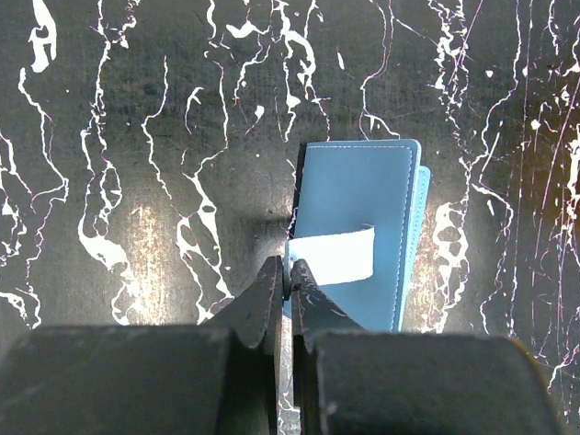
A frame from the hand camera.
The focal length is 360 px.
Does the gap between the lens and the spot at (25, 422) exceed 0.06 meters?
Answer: No
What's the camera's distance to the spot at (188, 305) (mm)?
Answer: I'd say 217 millimeters.
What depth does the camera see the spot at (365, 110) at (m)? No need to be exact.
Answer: That's 0.22 meters.
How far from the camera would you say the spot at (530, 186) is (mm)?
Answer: The spot at (530, 186) sits about 247 millimeters away.
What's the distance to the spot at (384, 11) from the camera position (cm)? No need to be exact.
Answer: The depth is 22 centimeters.
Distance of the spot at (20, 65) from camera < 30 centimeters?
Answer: Yes
